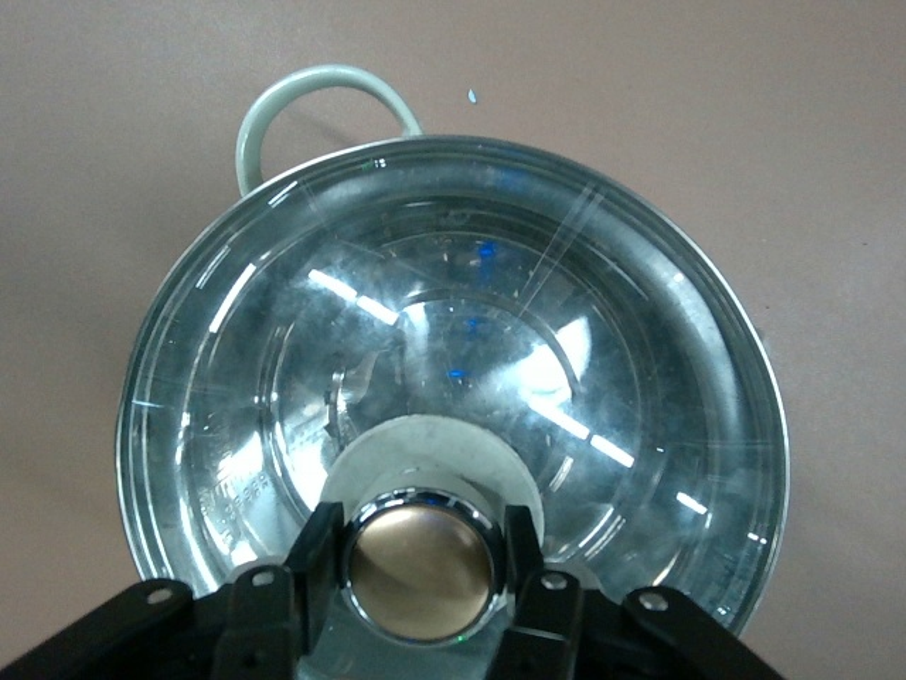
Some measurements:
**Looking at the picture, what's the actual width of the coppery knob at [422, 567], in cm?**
3.8 centimeters

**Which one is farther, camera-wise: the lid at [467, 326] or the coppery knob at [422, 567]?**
The lid

